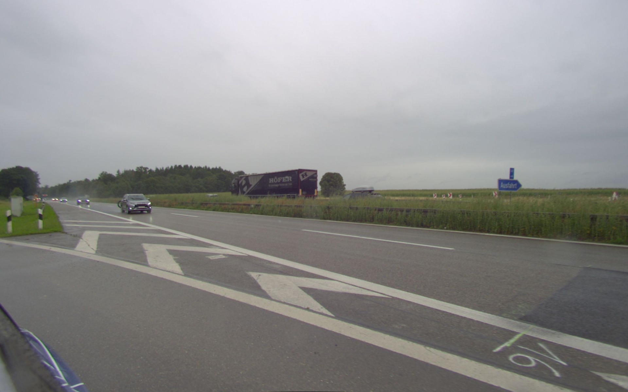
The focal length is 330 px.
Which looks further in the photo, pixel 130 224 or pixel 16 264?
pixel 130 224

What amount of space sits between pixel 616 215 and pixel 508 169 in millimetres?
19012

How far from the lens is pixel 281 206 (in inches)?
875

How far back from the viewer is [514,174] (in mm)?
26440

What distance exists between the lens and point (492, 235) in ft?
35.0

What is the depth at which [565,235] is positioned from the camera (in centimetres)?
967

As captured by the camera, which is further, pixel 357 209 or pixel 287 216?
pixel 287 216

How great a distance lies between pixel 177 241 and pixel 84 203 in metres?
73.4

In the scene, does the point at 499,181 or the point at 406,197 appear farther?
the point at 499,181

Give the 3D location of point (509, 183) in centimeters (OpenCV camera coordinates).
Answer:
(1607, -93, 2618)

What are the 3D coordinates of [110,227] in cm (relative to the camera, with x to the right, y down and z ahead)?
(-987, 157, 1625)

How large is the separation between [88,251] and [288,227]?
24.2 feet

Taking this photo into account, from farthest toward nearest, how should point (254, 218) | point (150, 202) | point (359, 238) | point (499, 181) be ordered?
point (150, 202) → point (499, 181) → point (254, 218) → point (359, 238)

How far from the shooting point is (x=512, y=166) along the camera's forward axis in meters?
26.4

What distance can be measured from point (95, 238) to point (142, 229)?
9.68 feet

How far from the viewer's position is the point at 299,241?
9.79 meters

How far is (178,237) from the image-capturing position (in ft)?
37.7

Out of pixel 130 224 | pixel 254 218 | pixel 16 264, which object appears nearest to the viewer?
pixel 16 264

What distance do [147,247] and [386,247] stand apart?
21.9 feet

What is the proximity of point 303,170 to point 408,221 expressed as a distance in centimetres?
1980

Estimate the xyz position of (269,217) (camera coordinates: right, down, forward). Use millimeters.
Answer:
(-2638, 1475, 21591)

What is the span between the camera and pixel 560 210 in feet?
32.7

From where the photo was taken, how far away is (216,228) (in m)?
14.7
